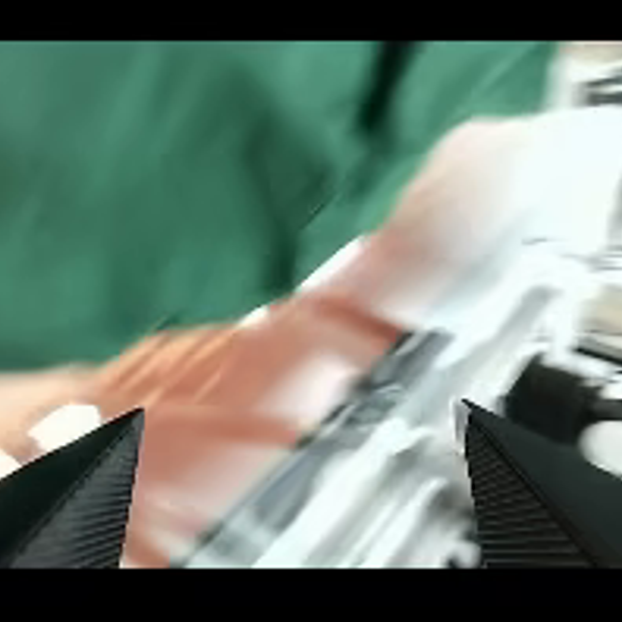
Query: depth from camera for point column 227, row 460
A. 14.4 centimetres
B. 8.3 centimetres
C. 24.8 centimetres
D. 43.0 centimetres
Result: D
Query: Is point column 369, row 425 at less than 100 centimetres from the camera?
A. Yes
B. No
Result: A
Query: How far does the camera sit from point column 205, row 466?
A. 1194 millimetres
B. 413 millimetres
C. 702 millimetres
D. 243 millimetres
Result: B
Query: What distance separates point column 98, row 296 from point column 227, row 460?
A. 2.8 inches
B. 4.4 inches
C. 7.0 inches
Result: C
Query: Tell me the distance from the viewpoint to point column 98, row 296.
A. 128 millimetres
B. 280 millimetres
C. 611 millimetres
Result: B
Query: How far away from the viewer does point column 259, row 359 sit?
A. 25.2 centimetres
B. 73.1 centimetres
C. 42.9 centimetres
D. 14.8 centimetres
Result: C
